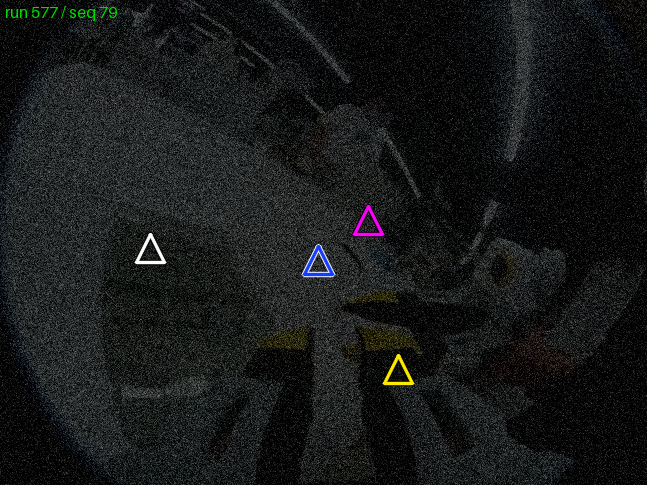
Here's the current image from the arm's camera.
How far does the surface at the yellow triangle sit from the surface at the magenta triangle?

1478 millimeters

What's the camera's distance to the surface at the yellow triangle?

66 millimeters

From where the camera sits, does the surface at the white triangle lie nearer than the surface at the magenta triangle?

yes

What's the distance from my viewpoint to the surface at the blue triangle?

527 millimeters

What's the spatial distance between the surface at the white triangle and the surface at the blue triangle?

397 millimeters

